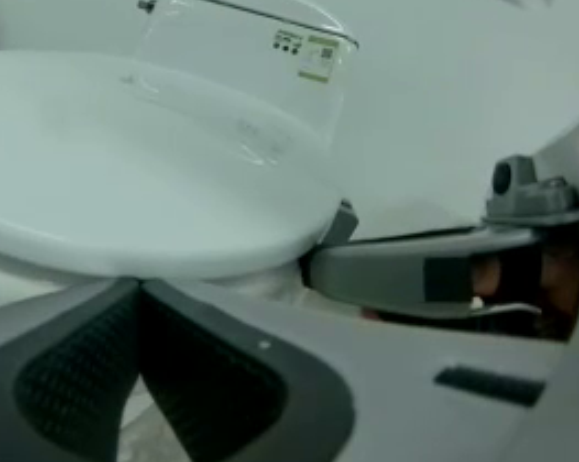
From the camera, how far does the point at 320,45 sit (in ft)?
1.679

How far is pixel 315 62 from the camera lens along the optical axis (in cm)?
51.8

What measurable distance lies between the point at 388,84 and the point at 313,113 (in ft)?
1.412

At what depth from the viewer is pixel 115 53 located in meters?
0.771

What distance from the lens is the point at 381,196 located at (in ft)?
3.192

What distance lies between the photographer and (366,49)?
2.676 ft

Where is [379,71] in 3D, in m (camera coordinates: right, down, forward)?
(0.255, -0.386, 0.841)

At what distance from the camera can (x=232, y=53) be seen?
511 millimetres

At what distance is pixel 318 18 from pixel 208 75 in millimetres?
213

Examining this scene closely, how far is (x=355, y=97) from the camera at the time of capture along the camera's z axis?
0.864m

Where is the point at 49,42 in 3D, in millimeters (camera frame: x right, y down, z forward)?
(-723, -573, 732)

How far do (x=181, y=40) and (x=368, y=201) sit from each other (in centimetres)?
66.7

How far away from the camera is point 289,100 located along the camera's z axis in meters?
0.531

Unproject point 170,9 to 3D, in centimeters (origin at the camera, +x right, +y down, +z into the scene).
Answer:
(-18.6, -39.1, 48.0)

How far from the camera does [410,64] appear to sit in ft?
2.749

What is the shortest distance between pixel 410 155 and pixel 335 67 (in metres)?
0.483

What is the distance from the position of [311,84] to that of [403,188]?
0.528m
